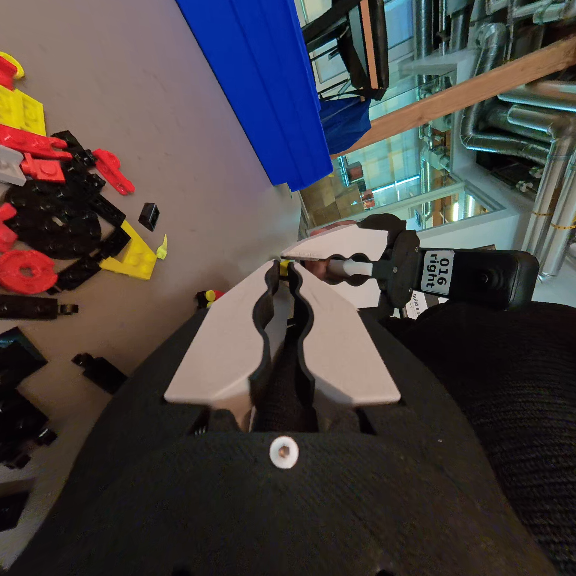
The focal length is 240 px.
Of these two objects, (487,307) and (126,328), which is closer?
(126,328)

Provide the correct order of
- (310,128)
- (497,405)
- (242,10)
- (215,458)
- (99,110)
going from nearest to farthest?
(215,458) < (99,110) < (497,405) < (242,10) < (310,128)

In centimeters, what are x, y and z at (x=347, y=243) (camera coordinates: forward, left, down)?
(17.1, -4.2, -3.1)

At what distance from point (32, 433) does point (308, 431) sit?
0.565 ft

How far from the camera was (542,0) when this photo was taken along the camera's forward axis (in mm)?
2187

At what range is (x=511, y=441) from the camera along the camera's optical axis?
0.16m

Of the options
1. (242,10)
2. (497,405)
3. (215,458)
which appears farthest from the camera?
(242,10)

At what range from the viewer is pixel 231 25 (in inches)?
9.72

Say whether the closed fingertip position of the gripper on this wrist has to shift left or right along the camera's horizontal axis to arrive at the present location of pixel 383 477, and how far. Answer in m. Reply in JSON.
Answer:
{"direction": "right", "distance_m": 0.019}

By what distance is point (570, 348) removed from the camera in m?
0.20

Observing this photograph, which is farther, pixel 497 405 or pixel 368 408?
pixel 497 405

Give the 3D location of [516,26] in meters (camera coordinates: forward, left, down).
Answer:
(2.670, -2.524, -2.889)

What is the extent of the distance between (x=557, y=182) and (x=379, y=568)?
326.0 cm

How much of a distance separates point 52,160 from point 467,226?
3472 mm

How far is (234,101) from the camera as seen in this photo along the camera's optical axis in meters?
0.31

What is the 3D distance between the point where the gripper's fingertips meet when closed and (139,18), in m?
0.22

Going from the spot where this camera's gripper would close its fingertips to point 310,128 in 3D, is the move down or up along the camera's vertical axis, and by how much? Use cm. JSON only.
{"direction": "up", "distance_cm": 19.9}

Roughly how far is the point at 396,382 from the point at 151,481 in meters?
0.06

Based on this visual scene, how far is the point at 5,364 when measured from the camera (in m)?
0.07

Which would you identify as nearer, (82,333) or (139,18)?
(82,333)

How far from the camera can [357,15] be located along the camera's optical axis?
3.766 feet

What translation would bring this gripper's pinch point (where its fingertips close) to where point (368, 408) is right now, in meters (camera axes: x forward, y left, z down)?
(-0.090, -0.021, 0.046)

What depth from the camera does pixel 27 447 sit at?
0.08 meters

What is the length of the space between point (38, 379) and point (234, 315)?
7.1 centimetres

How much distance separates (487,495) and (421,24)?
7023 millimetres

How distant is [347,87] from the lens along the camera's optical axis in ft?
7.96

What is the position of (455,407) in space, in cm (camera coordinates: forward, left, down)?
(6.2, -4.3, 3.1)
